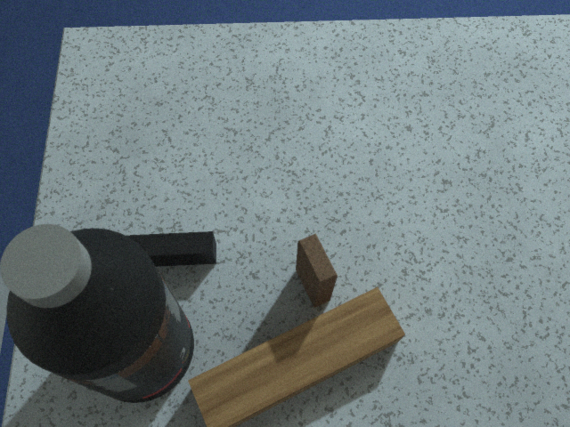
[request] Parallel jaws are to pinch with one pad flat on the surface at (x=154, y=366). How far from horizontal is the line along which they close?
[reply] 0°.
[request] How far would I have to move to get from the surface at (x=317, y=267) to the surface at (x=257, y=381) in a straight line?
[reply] 8 cm.
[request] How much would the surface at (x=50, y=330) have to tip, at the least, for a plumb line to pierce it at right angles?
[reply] 57°.
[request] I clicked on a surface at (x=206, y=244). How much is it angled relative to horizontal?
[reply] 0°.
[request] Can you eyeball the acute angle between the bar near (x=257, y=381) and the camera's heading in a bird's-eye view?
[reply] 63°.
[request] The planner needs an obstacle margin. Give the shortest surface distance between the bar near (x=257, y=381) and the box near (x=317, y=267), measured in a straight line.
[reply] 1 cm.
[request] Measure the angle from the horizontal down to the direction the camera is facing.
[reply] 66°.
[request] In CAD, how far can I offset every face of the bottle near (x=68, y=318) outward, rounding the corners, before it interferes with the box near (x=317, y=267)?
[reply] 8 cm.
